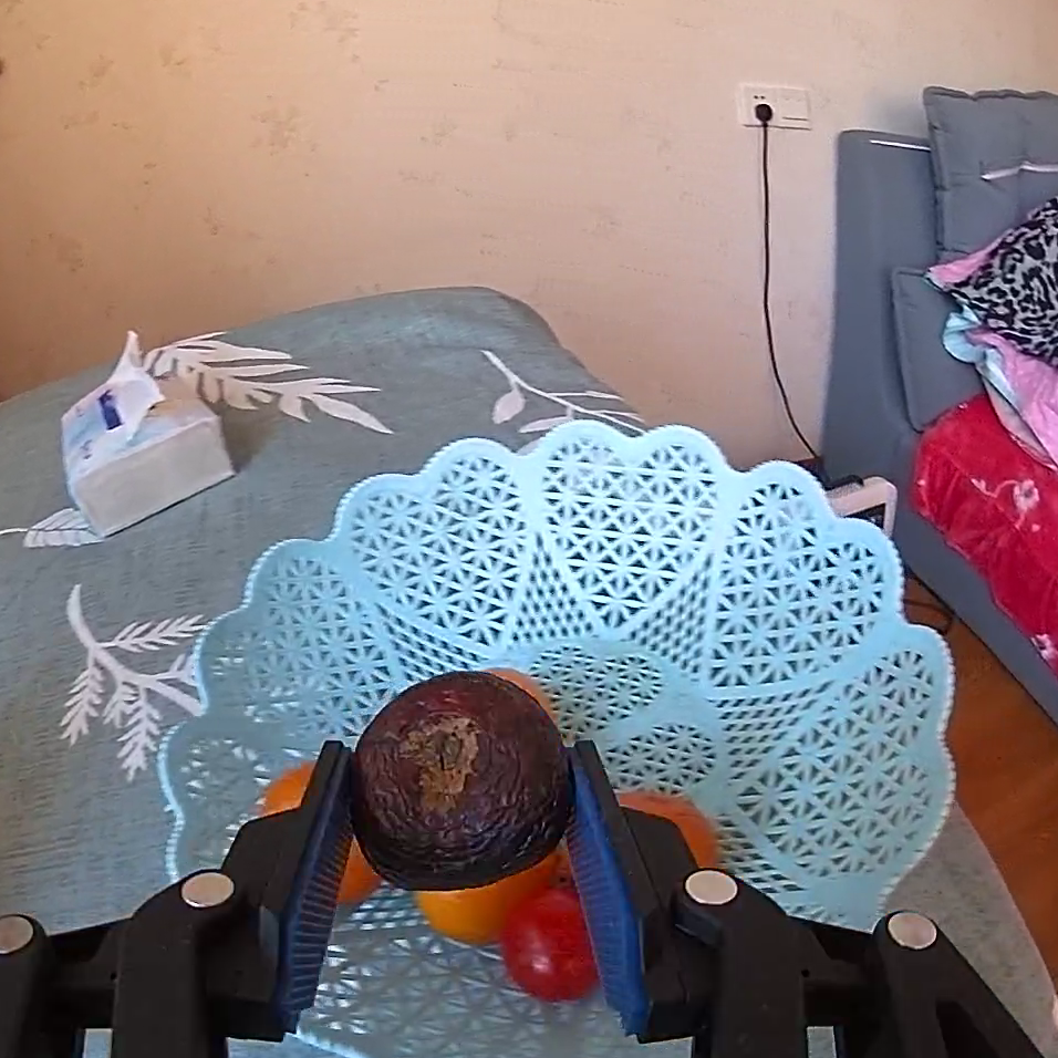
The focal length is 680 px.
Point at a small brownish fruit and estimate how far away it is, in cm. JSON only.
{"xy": [463, 777], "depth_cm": 10.8}
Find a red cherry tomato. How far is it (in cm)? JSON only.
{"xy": [543, 942], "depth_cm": 13.9}
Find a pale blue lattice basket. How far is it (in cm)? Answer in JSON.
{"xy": [722, 632], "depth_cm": 21.7}
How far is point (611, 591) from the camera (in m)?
0.246
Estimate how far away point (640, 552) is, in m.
0.242
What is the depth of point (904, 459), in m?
1.173
